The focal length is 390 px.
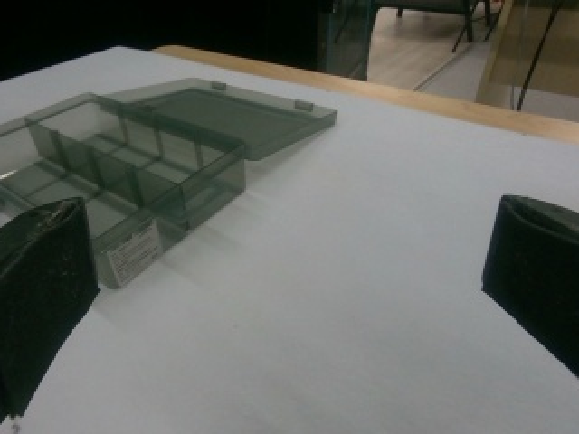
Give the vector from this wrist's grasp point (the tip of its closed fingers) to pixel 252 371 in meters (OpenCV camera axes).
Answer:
(-0.018, 0.067, 0.073)

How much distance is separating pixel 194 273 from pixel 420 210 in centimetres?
16.1

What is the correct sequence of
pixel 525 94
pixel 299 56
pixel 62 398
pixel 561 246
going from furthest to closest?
1. pixel 299 56
2. pixel 525 94
3. pixel 62 398
4. pixel 561 246

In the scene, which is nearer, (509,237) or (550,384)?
(509,237)

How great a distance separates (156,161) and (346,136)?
0.176 metres

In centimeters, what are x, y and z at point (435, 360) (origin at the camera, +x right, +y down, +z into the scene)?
(6.8, 6.8, 18.9)

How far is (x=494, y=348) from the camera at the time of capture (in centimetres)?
19.4

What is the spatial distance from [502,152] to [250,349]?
0.273 metres

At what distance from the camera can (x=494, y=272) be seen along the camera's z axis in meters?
0.084

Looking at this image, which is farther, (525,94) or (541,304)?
(525,94)

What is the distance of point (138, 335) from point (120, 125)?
0.755 feet

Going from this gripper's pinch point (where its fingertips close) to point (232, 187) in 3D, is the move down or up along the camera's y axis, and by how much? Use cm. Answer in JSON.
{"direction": "up", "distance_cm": 2.8}

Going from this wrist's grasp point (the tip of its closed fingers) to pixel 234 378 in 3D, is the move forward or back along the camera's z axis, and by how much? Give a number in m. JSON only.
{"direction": "forward", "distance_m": 0.070}

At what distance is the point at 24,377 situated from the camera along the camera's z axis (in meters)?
0.059

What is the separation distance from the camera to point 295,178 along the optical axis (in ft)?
1.045

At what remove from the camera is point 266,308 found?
8.48 inches

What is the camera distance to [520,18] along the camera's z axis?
1.292m

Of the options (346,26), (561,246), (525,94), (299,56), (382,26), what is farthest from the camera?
(382,26)

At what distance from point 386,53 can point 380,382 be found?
10.100 feet

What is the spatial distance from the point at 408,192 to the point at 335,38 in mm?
1657

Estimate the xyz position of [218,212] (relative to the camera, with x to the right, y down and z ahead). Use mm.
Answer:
(-52, -3, 283)

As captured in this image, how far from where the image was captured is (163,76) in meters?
0.526

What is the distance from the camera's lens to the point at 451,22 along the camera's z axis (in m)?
3.566

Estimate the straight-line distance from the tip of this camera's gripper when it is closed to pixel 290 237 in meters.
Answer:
0.149

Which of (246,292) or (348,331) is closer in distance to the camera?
(348,331)

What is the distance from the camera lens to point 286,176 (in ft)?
1.056

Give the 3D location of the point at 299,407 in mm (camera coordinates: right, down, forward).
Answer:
(4, 83, 172)
